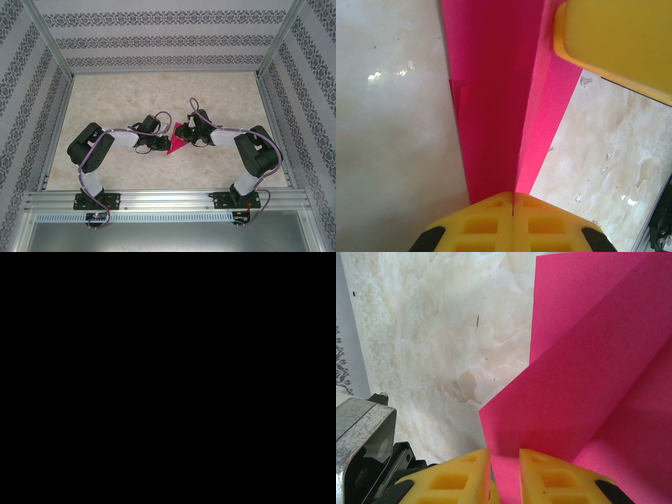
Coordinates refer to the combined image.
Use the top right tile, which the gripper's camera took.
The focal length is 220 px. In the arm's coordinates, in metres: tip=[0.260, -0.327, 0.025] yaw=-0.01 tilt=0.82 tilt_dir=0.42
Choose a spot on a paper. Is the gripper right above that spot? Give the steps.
Paper: at (493, 99)
Spot straight below the gripper: (496, 195)
Error right in the picture ≈ -0.006 m
Error up in the picture ≈ 0.044 m
Picture right, in the arm's axes = (cos(yaw), sin(yaw)) = (cos(-0.01), sin(-0.01)) = (1.000, -0.010)
Picture up, in the arm's axes = (-sin(yaw), cos(yaw)) = (0.010, 1.000)
Move = error right × picture right + error up × picture up = -0.006 × (1.000, -0.010) + 0.044 × (0.010, 1.000) = (-0.006, 0.044) m
Target = tip + move = (0.260, -0.327) + (-0.006, 0.044) = (0.254, -0.283) m
Distance to move = √((-0.006)² + 0.044²) = 0.044 m
Lined up (within 0.02 m)? 0.044 ≥ 0.02, so no
